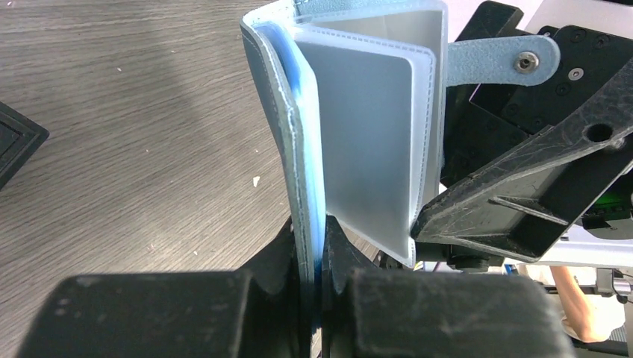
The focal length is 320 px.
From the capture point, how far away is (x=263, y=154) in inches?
11.70

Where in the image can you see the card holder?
(358, 127)

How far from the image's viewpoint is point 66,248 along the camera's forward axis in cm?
16.9

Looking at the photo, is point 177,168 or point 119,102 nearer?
point 119,102

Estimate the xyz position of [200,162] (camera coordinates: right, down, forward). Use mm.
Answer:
(-88, -13, 243)

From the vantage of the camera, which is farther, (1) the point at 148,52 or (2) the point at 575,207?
(1) the point at 148,52

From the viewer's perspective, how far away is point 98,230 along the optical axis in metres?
0.182

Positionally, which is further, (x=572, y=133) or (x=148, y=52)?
(x=148, y=52)

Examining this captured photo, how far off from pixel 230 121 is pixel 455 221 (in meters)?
0.200

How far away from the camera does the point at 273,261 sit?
0.291 ft

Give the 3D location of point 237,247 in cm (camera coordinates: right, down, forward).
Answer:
(-6.4, 5.5, 26.1)

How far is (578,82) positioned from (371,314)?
0.163 meters

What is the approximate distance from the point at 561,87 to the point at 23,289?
0.269 metres

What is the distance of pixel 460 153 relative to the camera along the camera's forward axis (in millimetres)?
174

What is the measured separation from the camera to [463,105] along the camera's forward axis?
0.569 ft

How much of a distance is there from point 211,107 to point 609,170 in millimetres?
246

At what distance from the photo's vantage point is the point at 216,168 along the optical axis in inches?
9.95

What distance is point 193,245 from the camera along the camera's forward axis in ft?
0.754
